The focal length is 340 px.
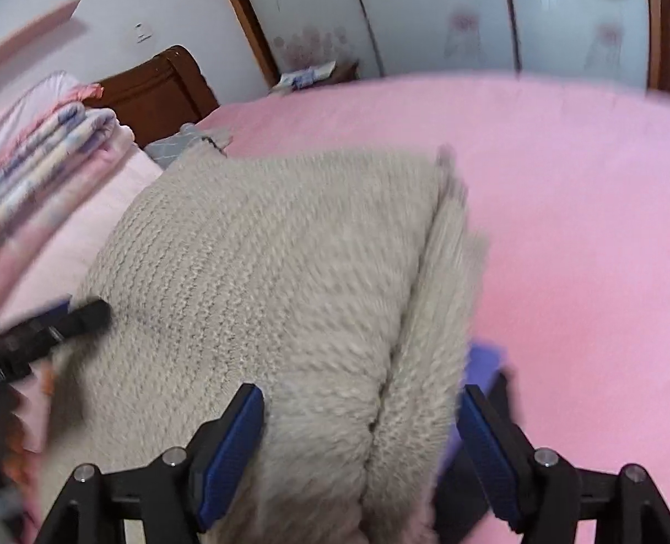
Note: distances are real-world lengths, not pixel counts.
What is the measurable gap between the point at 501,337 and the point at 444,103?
0.63m

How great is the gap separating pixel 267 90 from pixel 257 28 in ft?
1.24

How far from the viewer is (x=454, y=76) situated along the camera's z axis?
2.731ft

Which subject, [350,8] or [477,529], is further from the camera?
[350,8]

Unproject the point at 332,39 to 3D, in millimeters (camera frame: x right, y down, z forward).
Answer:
(-35, -1163, 1384)

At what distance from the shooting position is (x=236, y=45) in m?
1.38

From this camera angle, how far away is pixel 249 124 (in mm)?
986

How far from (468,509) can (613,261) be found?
33.4 centimetres

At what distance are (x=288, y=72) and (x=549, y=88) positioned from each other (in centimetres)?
141.6

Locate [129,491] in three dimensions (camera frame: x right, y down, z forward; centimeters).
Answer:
(-4.8, 4.8, 5.3)

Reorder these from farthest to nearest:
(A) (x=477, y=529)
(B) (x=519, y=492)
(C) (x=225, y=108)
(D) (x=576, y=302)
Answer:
(C) (x=225, y=108) > (D) (x=576, y=302) > (A) (x=477, y=529) > (B) (x=519, y=492)

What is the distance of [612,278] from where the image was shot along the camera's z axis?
289 millimetres

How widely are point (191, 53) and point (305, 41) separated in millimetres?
590

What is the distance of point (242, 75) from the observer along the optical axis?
1467mm

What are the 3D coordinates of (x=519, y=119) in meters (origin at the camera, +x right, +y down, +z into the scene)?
(0.376, -0.329, 0.573)

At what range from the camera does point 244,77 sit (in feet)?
4.88

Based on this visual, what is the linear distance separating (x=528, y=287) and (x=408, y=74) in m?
1.46

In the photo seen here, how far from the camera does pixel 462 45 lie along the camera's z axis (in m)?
1.18

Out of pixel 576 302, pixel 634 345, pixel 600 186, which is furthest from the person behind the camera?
pixel 600 186

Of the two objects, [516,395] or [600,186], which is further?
[600,186]

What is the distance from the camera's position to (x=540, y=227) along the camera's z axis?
374 millimetres

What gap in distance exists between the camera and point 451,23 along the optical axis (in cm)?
111.0

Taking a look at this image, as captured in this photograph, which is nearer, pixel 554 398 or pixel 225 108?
pixel 554 398
